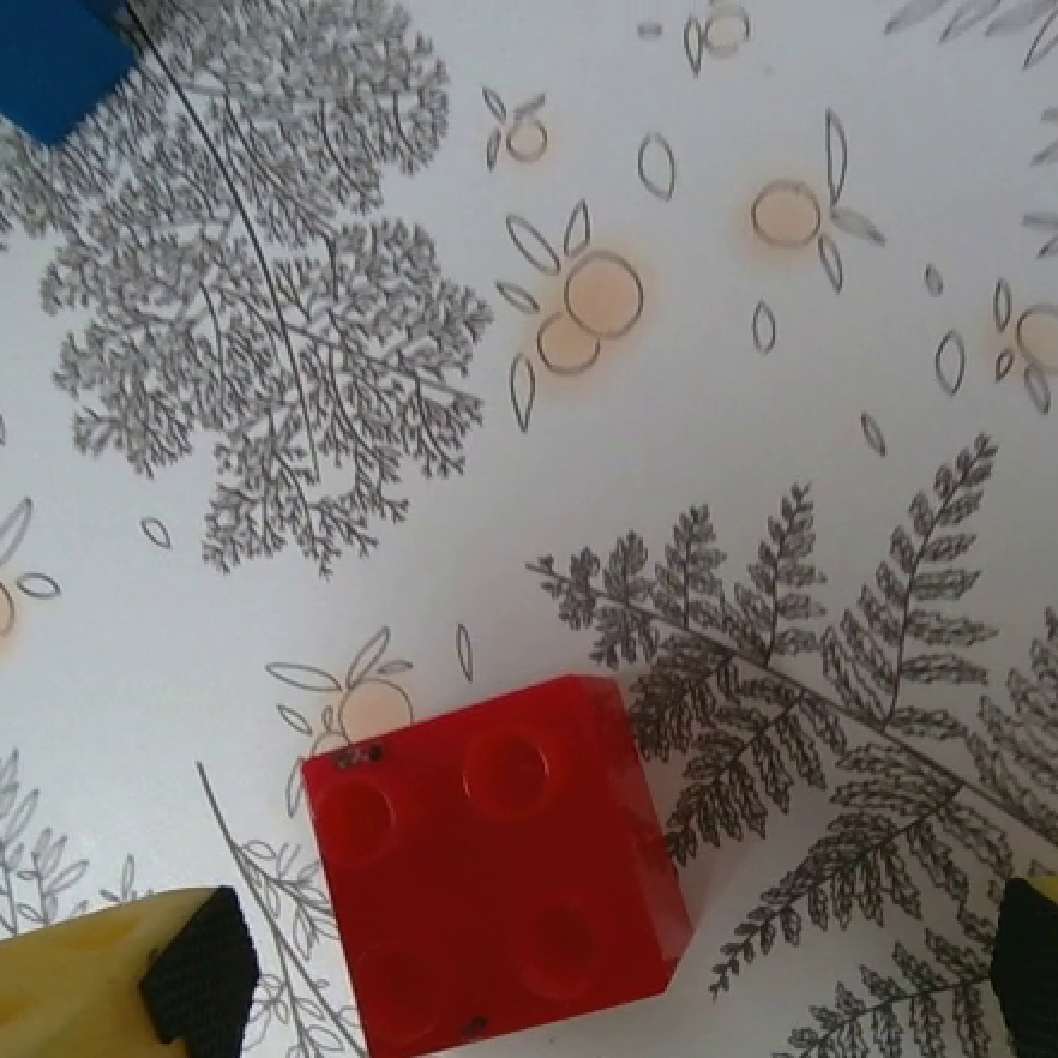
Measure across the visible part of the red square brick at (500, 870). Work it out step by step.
Real size ≈ 3.1 cm
Endpoints: (458, 710), (540, 1023)
Size in pixels = √((540 − 458)² + (1023 − 710)²) = 324 px
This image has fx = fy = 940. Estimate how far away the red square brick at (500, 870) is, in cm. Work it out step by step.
Distance = focal length × real size / size in pixels = 940 × 3.1 / 324 = 9.0 cm
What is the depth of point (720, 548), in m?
0.110
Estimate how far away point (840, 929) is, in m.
0.103
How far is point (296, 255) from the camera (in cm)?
12.7
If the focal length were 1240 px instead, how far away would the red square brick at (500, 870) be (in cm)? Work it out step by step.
Distance = focal length × real size / size in pixels = 1240 × 3.1 / 324 = 11.9 cm
